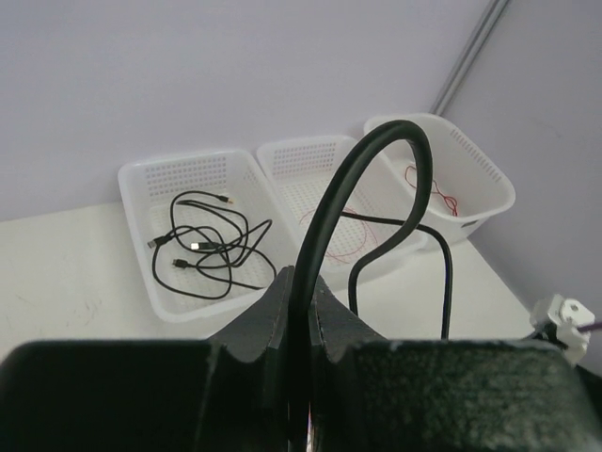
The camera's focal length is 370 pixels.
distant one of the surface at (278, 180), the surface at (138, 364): The surface at (278, 180)
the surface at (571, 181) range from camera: 74.8 centimetres
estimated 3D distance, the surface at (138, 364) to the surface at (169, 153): 75.4 centimetres
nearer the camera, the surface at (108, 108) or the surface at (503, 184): The surface at (108, 108)
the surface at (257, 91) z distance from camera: 70.4 centimetres
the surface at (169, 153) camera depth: 72.5 centimetres
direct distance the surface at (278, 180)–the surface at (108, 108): 39.2 centimetres
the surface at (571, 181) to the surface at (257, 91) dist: 66.0 centimetres
